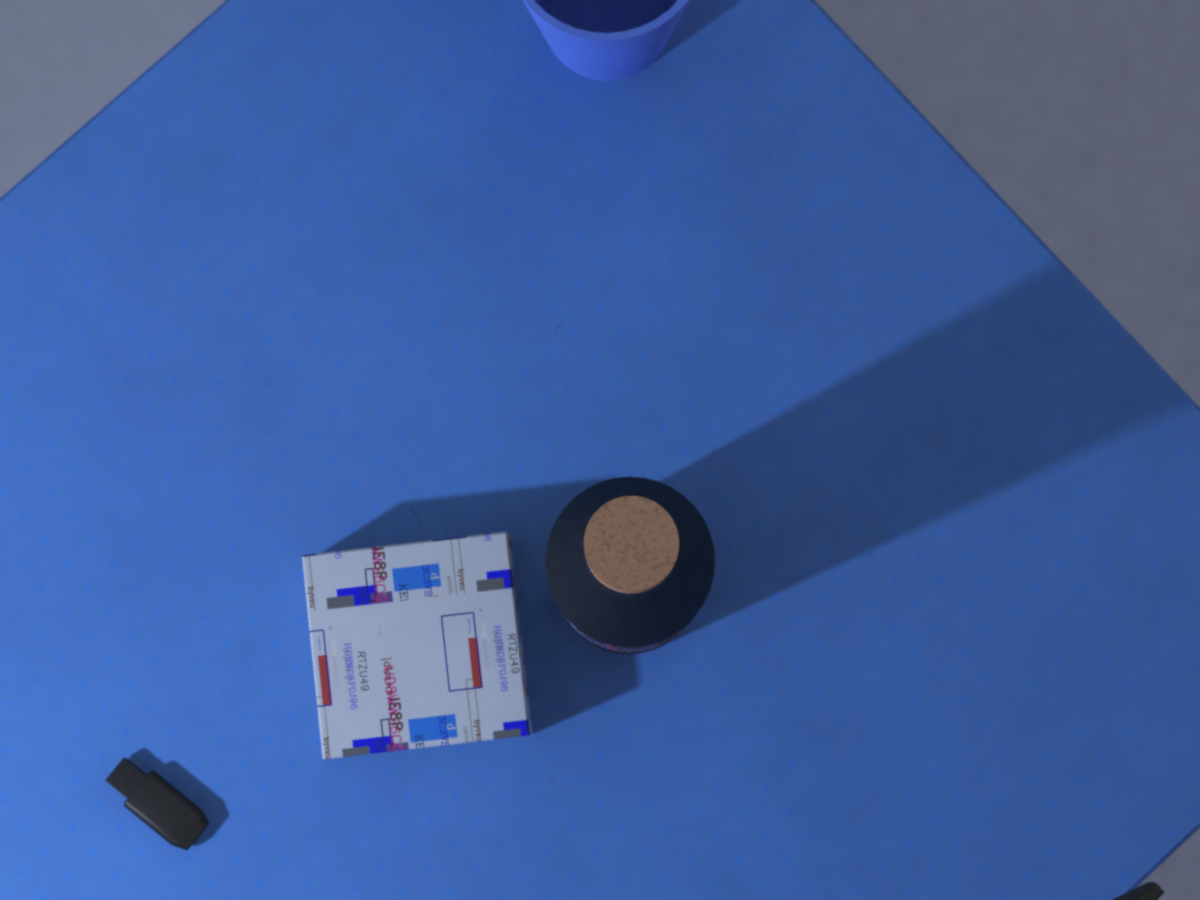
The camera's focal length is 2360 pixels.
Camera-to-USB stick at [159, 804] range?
~0.956 m.
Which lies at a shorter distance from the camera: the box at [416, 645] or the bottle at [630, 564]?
The bottle.
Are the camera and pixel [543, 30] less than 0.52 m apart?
No.
